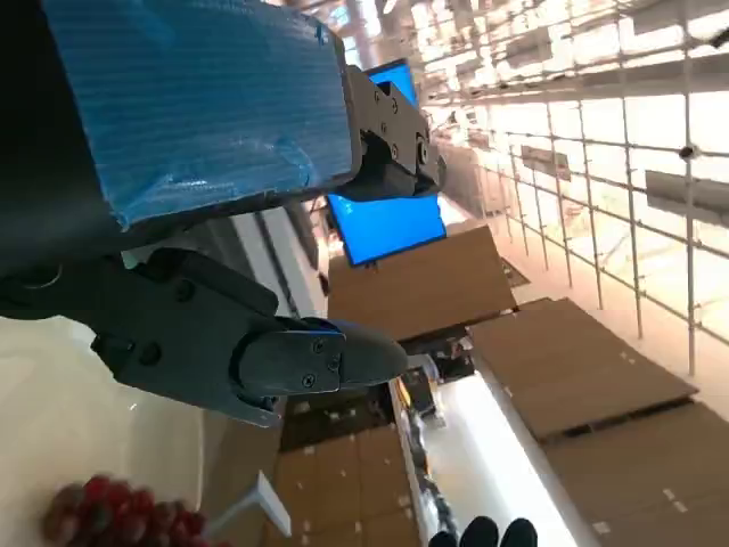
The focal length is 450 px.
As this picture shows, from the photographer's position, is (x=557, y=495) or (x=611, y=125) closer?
(x=557, y=495)

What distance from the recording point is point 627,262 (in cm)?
373.8

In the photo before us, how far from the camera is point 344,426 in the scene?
2960mm

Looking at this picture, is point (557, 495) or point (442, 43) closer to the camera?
point (557, 495)

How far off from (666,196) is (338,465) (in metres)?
2.932

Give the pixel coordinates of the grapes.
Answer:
(108, 512)

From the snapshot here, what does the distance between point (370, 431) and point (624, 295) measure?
7.984 ft

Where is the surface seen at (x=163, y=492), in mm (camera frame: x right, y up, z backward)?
(-173, -188, -385)

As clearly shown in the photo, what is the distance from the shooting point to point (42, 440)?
0.296 meters

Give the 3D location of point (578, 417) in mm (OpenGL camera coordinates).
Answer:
(1268, -833, -2614)

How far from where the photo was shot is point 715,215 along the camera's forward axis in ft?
9.357

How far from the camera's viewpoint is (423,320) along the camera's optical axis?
141.14 inches

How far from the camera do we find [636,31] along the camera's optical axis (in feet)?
9.831

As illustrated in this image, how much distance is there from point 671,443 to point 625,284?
172.4cm

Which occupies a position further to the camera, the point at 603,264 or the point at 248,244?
the point at 603,264

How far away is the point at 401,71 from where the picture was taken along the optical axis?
1.271 m

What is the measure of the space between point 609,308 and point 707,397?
3.784 feet

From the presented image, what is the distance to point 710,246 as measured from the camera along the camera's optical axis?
296.8cm
